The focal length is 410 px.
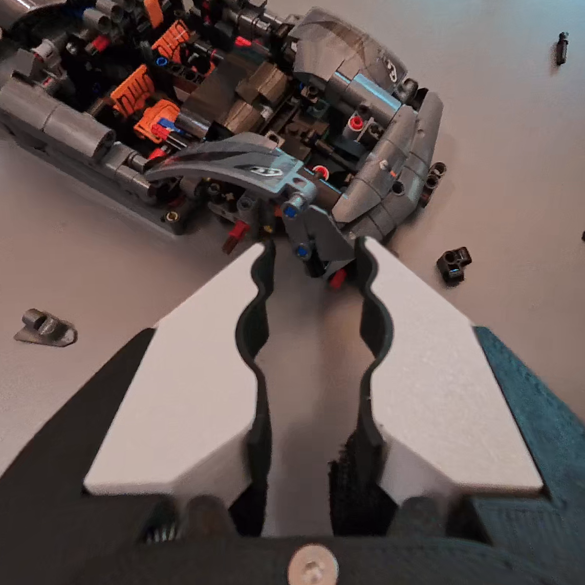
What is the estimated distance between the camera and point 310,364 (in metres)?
0.183

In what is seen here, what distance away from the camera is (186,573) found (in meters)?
0.050

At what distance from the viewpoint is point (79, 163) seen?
0.198m

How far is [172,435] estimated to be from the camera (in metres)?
0.071

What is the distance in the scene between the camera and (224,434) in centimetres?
7.1

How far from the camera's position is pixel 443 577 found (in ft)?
0.158

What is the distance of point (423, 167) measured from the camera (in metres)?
0.183

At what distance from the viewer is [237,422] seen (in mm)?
73

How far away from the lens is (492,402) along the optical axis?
73mm
